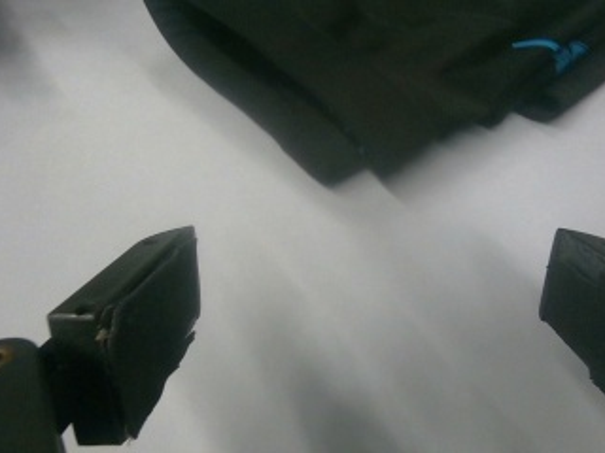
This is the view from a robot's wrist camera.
Prompt: More than 10 inches between the camera and pixel (229,201)?
Response: no

Prompt: Estimate, in the real 3D scene, the distance from pixel (445,261) to pixel (229,201).
Response: 3 inches

Prompt: Which of pixel (411,418) and pixel (537,221) is the camera farther from?
Response: pixel (537,221)

Prompt: Tell me which of pixel (21,55) and pixel (110,435) sits nearer to the lens.
Response: pixel (110,435)

Prompt: Which is closer: pixel (108,138), pixel (445,261)?
Response: pixel (445,261)

Prompt: I'm wondering how far pixel (110,435) is from pixel (537,221).
Response: 6 inches

